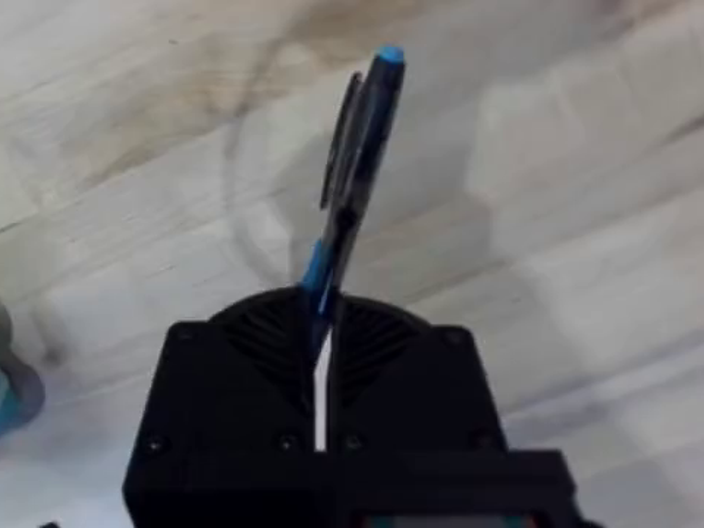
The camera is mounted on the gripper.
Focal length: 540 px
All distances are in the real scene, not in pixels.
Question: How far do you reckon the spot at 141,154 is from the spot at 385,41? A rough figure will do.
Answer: Approximately 0.15 metres.

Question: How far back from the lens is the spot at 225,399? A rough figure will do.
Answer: Roughly 0.14 metres from the viewpoint.

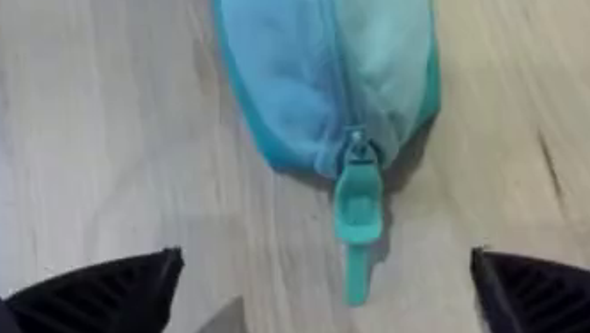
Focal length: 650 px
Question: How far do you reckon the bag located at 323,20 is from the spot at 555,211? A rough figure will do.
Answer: Approximately 0.12 metres.

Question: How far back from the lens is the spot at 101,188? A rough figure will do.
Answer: Roughly 0.29 metres from the viewpoint.

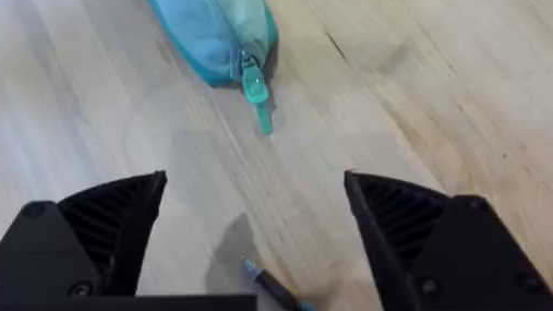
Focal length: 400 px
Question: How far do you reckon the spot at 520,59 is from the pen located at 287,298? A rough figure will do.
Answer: Approximately 0.26 metres.

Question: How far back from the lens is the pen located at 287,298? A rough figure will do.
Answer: Roughly 0.30 metres from the viewpoint.

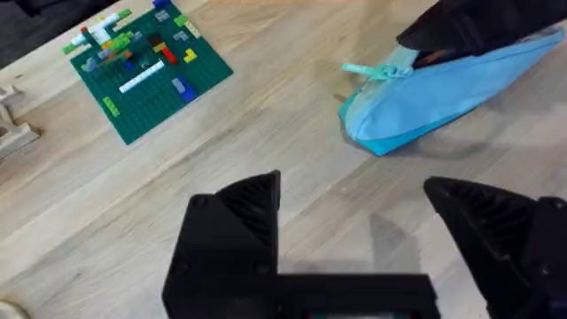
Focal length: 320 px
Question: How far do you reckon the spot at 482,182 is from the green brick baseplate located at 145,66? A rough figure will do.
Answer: Approximately 0.43 metres.

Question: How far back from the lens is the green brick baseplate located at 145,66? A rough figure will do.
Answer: Roughly 0.42 metres from the viewpoint.

